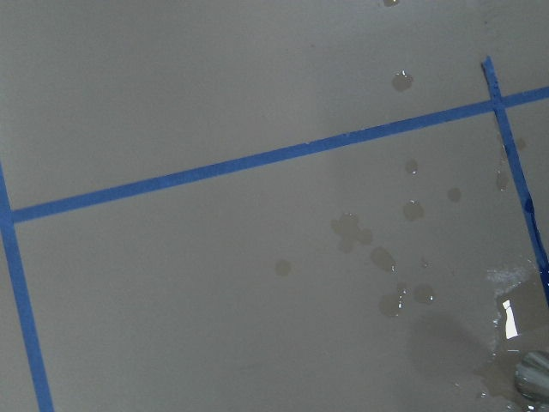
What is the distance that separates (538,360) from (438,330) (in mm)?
85

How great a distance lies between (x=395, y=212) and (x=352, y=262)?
0.05m

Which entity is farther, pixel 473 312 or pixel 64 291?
pixel 473 312

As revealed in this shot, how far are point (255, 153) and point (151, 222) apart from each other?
0.10m

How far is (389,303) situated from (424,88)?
18.0 centimetres

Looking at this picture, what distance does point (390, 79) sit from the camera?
0.33 meters

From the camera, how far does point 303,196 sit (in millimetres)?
320

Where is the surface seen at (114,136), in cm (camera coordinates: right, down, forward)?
(-12.5, -5.6, 31.1)

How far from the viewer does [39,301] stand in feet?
0.98

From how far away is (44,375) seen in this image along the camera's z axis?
11.61 inches

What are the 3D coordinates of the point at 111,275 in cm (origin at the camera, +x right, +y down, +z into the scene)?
(-12.4, 5.1, 30.4)

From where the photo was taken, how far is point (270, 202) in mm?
317

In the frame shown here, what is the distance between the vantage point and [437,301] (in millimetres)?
323

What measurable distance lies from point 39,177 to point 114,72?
3.92 inches

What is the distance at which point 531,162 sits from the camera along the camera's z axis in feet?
1.11

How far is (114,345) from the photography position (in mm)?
301

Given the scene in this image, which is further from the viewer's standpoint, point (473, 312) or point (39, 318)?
point (473, 312)

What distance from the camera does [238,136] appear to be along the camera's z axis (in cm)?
31.9

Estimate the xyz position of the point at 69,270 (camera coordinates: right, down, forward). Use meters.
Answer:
(-0.155, 0.047, 0.302)

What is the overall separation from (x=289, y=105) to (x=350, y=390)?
0.760ft
